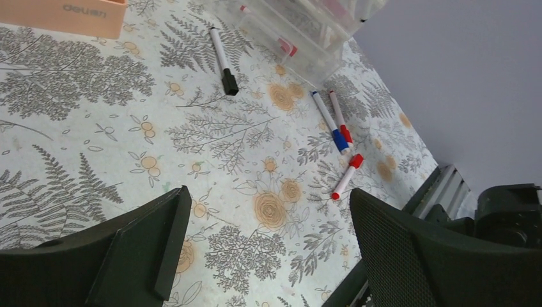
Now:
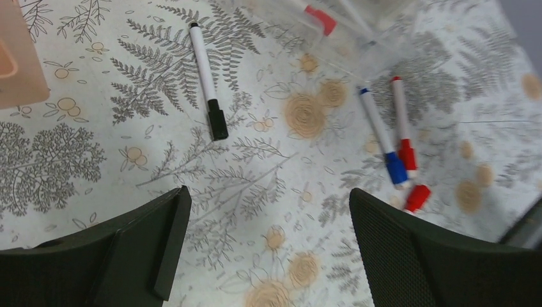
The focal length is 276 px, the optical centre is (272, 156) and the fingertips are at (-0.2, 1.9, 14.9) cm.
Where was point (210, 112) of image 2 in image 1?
[224, 77]
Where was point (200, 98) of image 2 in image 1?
[217, 68]
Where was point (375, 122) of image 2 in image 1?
[323, 111]
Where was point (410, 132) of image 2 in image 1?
[344, 125]
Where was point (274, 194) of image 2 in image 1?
[267, 136]
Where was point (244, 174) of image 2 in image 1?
[247, 119]
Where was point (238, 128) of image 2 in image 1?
[241, 92]
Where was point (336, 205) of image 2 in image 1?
[306, 154]
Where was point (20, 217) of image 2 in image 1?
[92, 103]
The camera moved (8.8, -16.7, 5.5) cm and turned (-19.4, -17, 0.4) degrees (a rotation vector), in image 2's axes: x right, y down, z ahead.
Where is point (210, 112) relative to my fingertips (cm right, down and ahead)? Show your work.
In image 1: (224, 77)
Lens distortion: small
Corrected for the turn = (224, 77) rotated by (19.4, 17, -0.4) degrees = (305, -39)
Disparity in y = -39 - 112 = -151 px
Pixels from centre = -39 - 156 = -195 px
Depth = (focal length · move down - pixels from centre · move ahead) / disparity = (276 · (-16.7) - (-195) · 5.5) / (-151) = (-4609.2 - (-1072.5)) / (-151) = -3536.7 / (-151) = 23.4 cm
Right of the camera = (x - centre x) · depth / focal length = (210 - 272) · 23.4 / 276 = -5.3 cm
Down from the camera = (y - centre y) · depth / focal length = (112 - 156) · 23.4 / 276 = -3.7 cm
Offset = (right, down, depth) - fingertips = (-5.3, -3.7, 23.4) - (-0.2, 1.9, 14.9) = (-5.1, -5.6, 8.5) cm
Between the fingers? no
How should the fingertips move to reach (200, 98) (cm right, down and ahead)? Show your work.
In image 1: (217, 68)
Lens distortion: small
Corrected for the turn = (217, 68) rotated by (19.4, 17, -0.4) degrees = (297, -50)
Disparity in y = -50 - 98 = -148 px
Pixels from centre = -50 - 156 = -206 px
Depth = (focal length · move down - pixels from centre · move ahead) / disparity = (276 · (-16.7) - (-206) · 5.5) / (-148) = (-4609.2 - (-1133)) / (-148) = -3476.2 / (-148) = 23.5 cm
Right of the camera = (x - centre x) · depth / focal length = (200 - 272) · 23.5 / 276 = -6.1 cm
Down from the camera = (y - centre y) · depth / focal length = (98 - 156) · 23.5 / 276 = -4.9 cm
Offset = (right, down, depth) - fingertips = (-6.1, -4.9, 23.5) - (-0.2, 1.9, 14.9) = (-5.9, -6.8, 8.6) cm
Between the fingers? no
